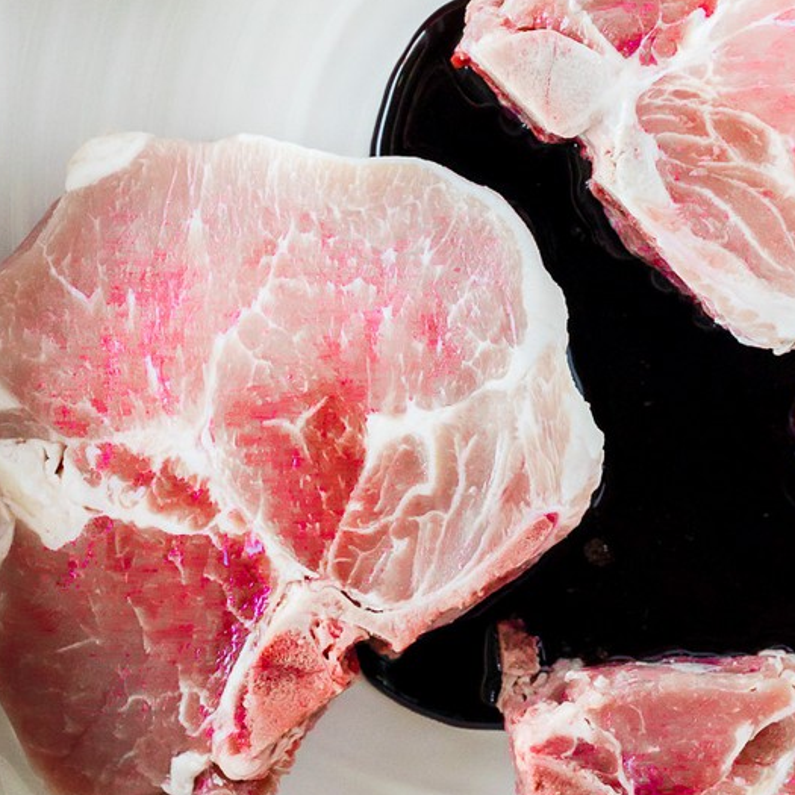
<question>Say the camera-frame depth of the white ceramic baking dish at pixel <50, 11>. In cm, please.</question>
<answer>54.4</answer>
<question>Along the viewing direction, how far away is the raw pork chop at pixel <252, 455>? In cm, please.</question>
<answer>51.9</answer>
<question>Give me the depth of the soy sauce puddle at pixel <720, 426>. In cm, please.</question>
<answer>54.1</answer>
